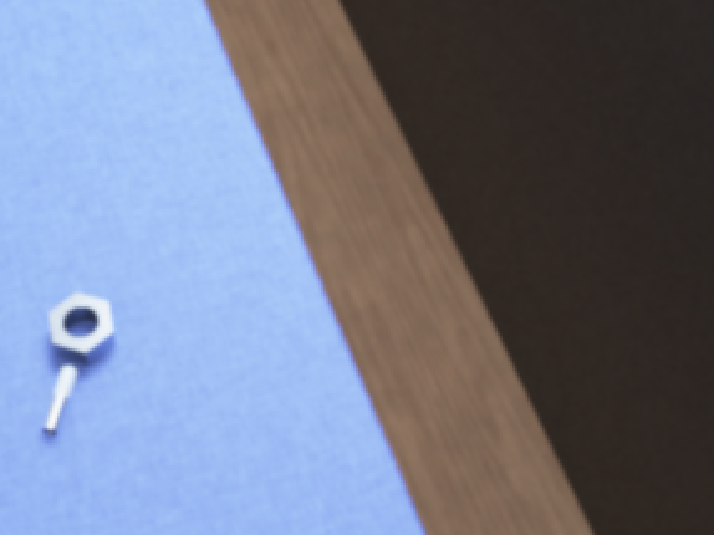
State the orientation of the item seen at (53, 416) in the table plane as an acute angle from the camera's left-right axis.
~79°

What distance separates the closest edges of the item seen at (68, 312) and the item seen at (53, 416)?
~0.8 cm

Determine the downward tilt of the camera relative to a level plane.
~59°

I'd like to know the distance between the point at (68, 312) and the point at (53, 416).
~7.1 cm

